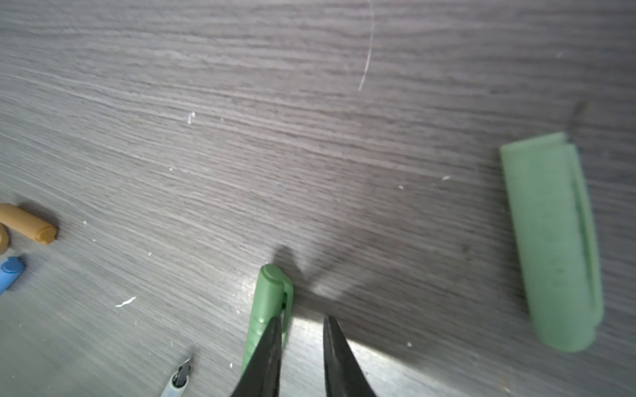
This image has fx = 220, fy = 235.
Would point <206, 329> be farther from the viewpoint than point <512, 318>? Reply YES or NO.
YES.
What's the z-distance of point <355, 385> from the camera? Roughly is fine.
60 mm.
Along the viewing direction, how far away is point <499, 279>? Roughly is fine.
76 mm.
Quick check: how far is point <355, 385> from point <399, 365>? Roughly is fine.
44 mm.
